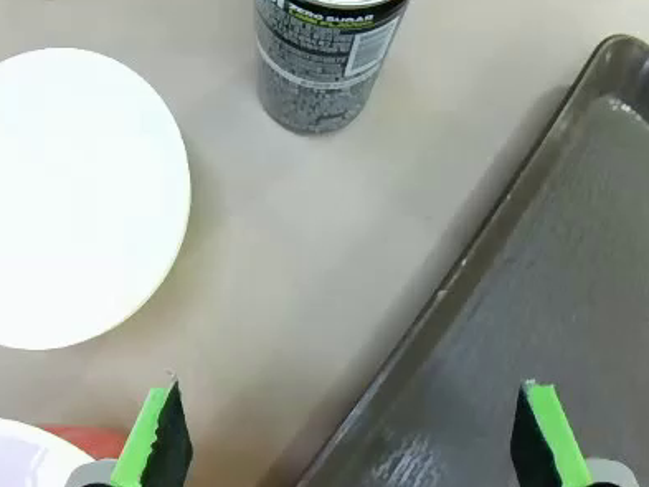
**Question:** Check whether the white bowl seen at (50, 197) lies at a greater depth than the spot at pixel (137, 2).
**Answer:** nope

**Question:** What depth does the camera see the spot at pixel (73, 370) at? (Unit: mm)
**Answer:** Maybe 238 mm.

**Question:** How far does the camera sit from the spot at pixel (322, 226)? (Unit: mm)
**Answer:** Close to 258 mm.

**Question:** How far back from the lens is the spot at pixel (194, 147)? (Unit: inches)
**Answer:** Roughly 10.1 in from the viewpoint.

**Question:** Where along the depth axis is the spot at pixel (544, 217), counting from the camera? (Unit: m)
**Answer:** That's 0.266 m.

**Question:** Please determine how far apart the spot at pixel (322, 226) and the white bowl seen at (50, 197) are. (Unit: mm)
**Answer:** The distance is about 114 mm.

